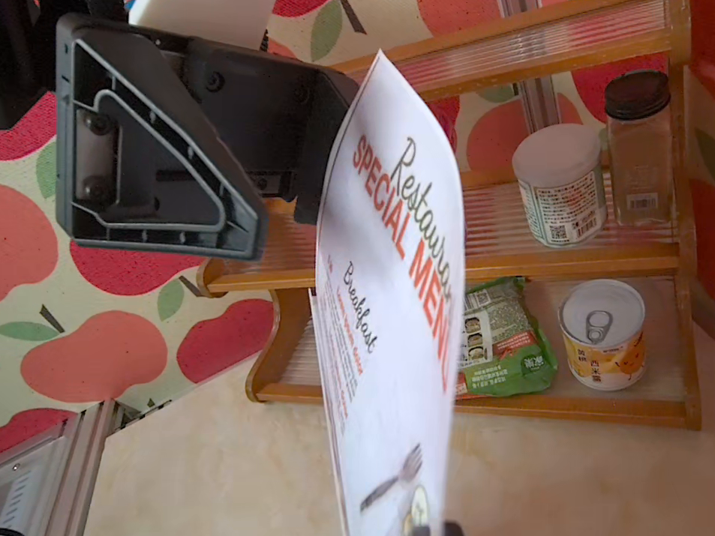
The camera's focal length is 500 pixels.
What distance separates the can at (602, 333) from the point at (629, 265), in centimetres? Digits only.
8
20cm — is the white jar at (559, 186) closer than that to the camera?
No.
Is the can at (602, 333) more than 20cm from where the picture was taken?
Yes.
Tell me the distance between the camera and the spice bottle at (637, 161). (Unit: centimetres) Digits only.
34
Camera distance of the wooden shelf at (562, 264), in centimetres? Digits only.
38
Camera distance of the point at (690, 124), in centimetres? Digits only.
41
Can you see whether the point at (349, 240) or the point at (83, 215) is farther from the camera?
point at (83, 215)
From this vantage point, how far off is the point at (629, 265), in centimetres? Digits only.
36
